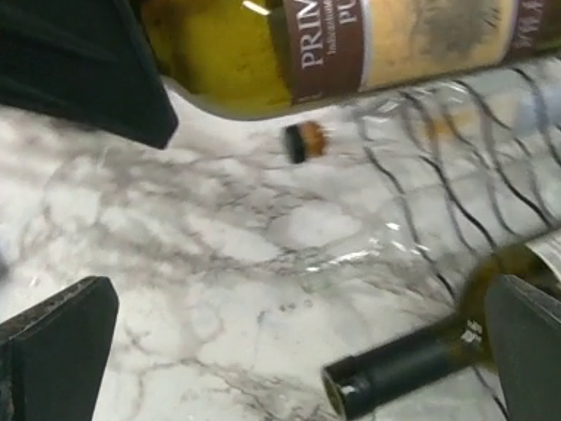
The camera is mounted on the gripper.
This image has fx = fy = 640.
From the camera's viewpoint, the closer of the spot at 158,339 and the spot at 124,44 is the spot at 124,44.
Between the spot at 205,3 and the spot at 460,398, the distance is 0.345 m.
The spot at 212,304 sits 0.465 m from the camera.
Between the spot at 205,3 and the spot at 460,398, the object deeper in the scene is the spot at 460,398.
From the camera's viewpoint, the farther of the spot at 498,40 and the spot at 233,411 is the spot at 233,411.
Measured point to point, the spot at 498,40 and the spot at 233,411 are 0.307 m apart.
